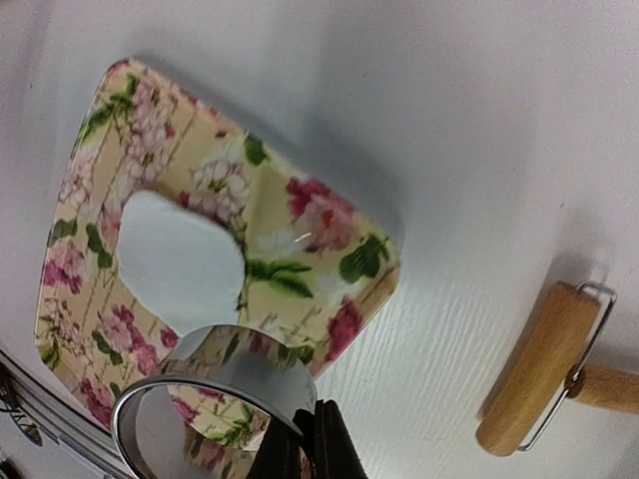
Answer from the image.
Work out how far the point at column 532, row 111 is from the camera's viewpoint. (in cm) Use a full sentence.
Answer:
The point at column 532, row 111 has a depth from the camera of 14.2 centimetres.
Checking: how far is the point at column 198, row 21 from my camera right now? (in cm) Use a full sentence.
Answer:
The camera is separated from the point at column 198, row 21 by 17.1 centimetres.
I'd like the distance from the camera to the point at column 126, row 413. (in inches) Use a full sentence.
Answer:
From where the picture was taken, the point at column 126, row 413 is about 3.2 inches away.
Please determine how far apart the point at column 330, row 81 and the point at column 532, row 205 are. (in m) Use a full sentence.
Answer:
The point at column 330, row 81 and the point at column 532, row 205 are 0.122 metres apart.
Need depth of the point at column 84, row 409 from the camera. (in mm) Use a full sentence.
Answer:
In camera coordinates, the point at column 84, row 409 has a depth of 280 millimetres.
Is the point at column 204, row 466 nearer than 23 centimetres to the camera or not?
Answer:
yes
